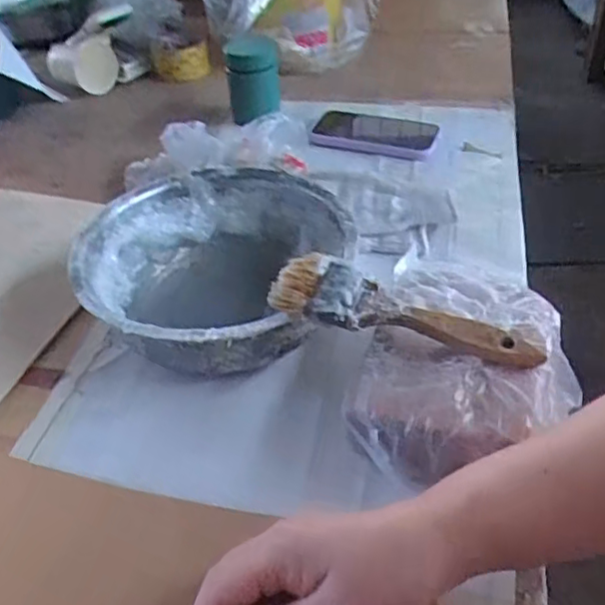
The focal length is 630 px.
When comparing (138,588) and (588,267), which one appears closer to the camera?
(138,588)

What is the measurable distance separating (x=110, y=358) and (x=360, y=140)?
0.415 meters

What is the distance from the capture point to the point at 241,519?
381 mm

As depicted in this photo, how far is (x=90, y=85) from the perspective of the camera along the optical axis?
36.44 inches

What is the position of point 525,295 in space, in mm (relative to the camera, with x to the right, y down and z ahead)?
(160, -5, 447)

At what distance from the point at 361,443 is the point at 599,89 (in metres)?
2.430

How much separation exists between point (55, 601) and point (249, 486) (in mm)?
131

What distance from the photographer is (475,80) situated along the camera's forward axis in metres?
0.910

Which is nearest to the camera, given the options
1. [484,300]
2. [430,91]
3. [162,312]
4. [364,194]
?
[484,300]

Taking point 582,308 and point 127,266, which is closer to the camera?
point 127,266

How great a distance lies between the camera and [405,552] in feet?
0.906

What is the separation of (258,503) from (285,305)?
0.433 feet

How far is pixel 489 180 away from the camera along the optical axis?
2.221 feet

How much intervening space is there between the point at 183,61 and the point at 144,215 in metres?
0.507

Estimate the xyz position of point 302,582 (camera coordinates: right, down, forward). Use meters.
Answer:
(0.000, 0.126, 0.282)

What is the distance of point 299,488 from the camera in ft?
1.341

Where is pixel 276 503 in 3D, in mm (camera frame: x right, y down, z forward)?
(-17, 132, 410)

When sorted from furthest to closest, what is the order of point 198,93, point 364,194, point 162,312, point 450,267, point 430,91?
point 430,91
point 198,93
point 364,194
point 162,312
point 450,267

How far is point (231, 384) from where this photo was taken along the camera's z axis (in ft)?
1.517

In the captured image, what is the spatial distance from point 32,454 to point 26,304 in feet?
0.531

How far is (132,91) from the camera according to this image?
93.9cm

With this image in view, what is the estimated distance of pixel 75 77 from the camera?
916mm
